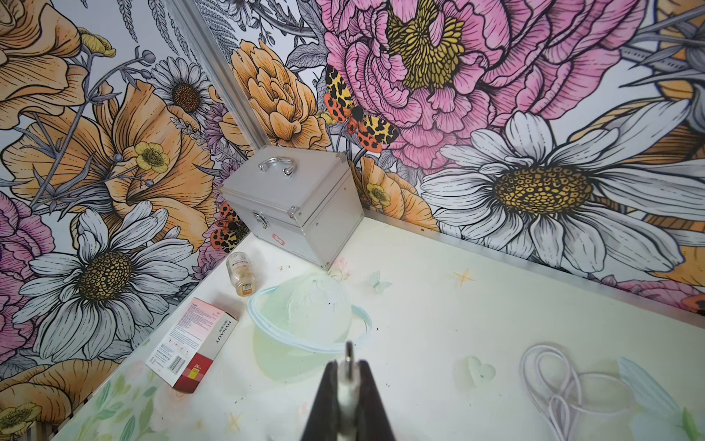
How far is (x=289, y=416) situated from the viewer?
1.206ft

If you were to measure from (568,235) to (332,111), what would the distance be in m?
0.42

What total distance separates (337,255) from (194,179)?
38.5 cm

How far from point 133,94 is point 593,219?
2.537 ft

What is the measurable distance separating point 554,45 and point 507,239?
27.6 centimetres

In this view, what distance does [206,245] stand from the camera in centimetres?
64.9

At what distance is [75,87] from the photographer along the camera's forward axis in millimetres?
417

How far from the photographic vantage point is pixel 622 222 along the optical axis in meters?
0.29

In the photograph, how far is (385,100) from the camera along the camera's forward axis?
37.6 centimetres

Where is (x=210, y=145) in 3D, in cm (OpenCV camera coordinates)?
(-32.7, -19.1, 59.7)

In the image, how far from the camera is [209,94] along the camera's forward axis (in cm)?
56.7

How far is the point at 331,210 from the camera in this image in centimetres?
47.2

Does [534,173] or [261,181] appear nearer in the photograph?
[534,173]

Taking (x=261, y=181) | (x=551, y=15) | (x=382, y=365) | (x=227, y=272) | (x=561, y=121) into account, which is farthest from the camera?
(x=227, y=272)

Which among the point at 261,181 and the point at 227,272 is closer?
the point at 261,181

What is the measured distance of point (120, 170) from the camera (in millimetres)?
487

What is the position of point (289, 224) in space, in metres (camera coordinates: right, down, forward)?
(-0.100, -0.010, 0.436)

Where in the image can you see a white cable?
(553, 381)
